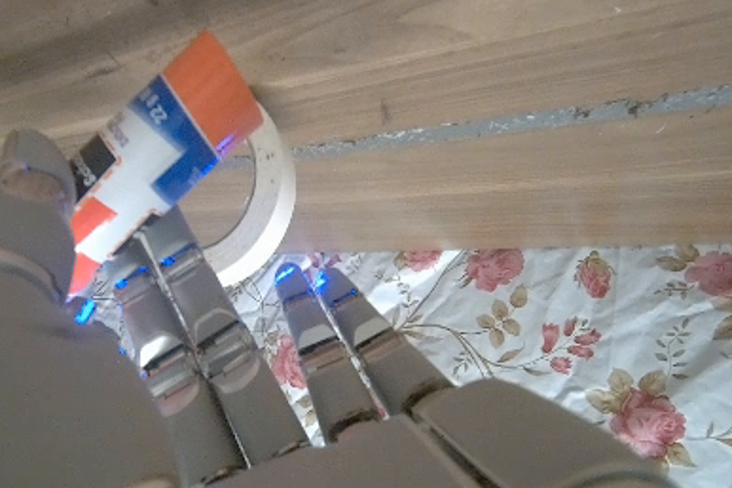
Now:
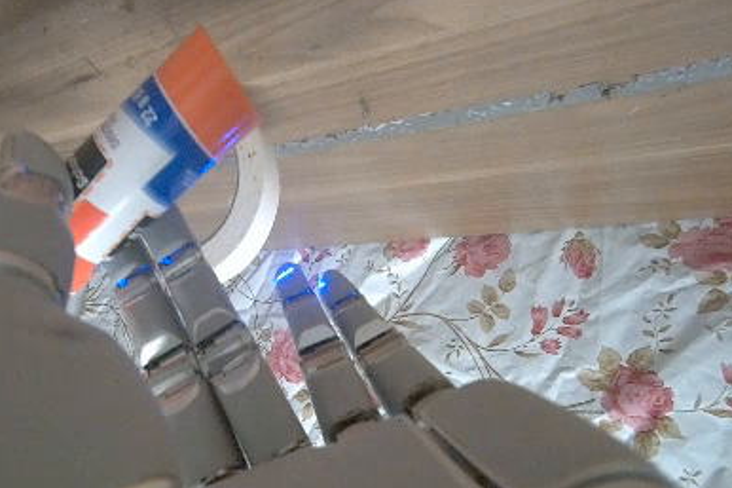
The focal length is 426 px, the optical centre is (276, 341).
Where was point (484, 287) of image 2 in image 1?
[495, 302]
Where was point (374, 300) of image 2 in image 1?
[382, 308]
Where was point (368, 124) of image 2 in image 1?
[388, 131]
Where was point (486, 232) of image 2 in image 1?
[499, 246]
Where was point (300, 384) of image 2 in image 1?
[304, 389]
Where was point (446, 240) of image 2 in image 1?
[458, 252]
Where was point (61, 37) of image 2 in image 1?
[83, 28]
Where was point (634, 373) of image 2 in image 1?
[645, 396]
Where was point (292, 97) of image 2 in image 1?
[313, 101]
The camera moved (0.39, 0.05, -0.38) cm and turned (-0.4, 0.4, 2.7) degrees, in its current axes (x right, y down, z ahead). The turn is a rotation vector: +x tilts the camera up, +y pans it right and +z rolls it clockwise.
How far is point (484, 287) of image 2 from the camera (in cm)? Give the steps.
In image 1: (495, 302)
Lens distortion: small
With the camera's turn undone = (495, 302) rotated by (0.4, -0.4, -2.7) degrees = (489, 289)
Disparity in x = 489 − 484 = 5 px, too small to triangulate
Estimated depth ≈ 49.4 cm
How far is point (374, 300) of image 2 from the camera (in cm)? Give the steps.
In image 1: (382, 308)
Lens distortion: small
With the camera's turn undone = (382, 308) rotated by (0.4, -0.4, -2.7) degrees = (377, 300)
Disparity in x = 377 − 374 = 3 px, too small to triangulate
Estimated depth ≈ 55.9 cm
